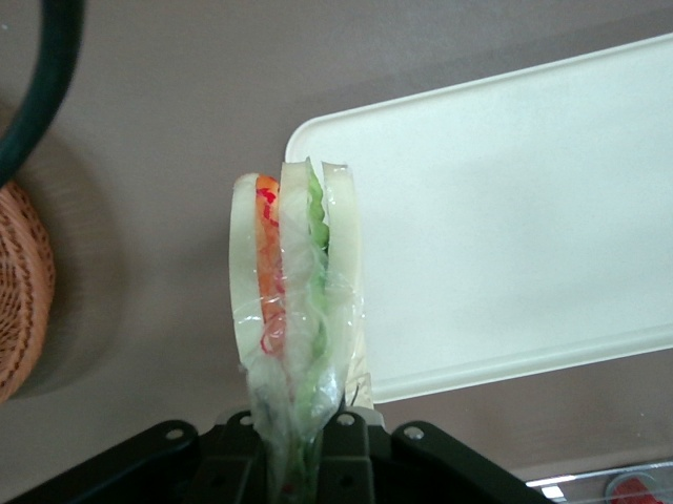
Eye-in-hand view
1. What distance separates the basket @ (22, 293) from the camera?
0.311 m
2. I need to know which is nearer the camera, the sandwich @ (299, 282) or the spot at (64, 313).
the sandwich @ (299, 282)
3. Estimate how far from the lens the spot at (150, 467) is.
0.097 m
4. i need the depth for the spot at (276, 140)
0.335 m
